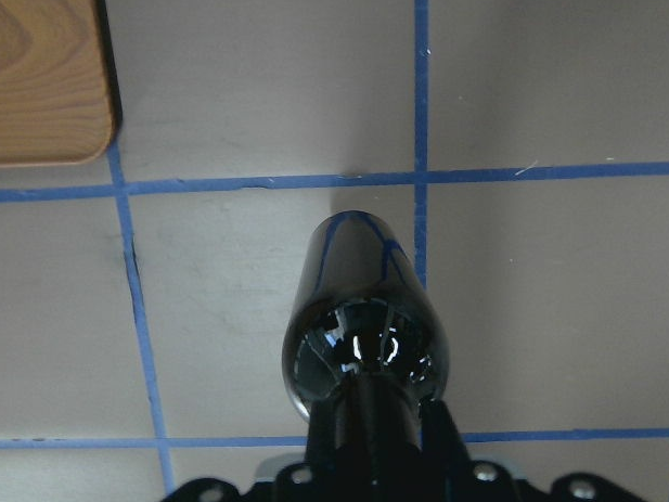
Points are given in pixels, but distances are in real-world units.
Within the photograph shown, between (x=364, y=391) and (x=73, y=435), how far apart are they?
42.3 centimetres

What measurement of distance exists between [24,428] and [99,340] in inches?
4.95

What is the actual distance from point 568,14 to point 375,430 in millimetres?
345

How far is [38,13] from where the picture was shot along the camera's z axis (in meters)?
0.37

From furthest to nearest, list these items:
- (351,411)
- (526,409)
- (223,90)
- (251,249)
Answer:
(526,409) > (251,249) > (223,90) > (351,411)

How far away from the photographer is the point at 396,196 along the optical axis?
397mm

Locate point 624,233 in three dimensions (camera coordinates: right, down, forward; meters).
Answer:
(0.232, -0.014, 0.398)

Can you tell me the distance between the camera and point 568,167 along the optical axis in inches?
15.16

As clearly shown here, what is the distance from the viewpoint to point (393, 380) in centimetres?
17.4

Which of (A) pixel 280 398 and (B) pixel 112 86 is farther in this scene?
(A) pixel 280 398

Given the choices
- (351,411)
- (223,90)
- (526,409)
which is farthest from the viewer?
(526,409)

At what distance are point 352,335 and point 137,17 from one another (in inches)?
12.14

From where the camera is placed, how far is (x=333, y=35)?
366 mm

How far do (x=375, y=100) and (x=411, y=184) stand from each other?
70 mm

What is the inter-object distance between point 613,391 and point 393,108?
1.026ft

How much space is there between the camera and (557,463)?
461 millimetres

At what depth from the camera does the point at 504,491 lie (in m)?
0.11

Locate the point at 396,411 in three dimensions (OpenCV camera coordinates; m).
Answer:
(0.019, 0.049, 0.152)

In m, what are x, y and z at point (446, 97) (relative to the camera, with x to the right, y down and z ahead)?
(0.084, -0.115, 0.374)

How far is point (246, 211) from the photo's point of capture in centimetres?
40.6

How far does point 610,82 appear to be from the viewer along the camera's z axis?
14.44 inches

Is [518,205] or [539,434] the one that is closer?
[518,205]

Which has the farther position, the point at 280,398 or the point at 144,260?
the point at 280,398
